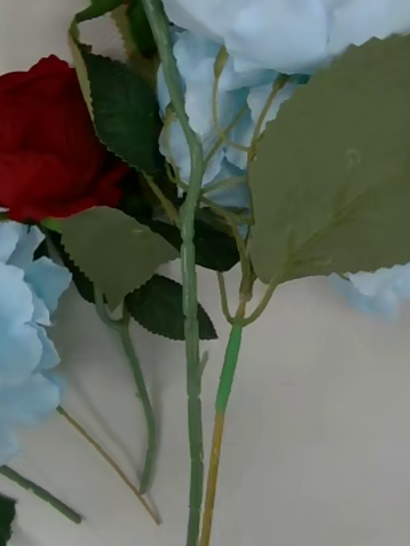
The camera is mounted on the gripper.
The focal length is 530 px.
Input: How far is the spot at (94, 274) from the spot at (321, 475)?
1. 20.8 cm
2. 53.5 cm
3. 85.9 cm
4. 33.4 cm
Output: 1
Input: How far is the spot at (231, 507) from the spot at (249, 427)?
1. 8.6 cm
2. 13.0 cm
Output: 1
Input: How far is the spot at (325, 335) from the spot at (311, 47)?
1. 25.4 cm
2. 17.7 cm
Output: 2
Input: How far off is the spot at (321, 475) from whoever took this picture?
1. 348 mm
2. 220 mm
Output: 1
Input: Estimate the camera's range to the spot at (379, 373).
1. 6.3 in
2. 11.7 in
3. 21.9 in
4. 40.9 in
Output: 2
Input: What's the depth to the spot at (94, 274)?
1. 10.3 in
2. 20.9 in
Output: 1
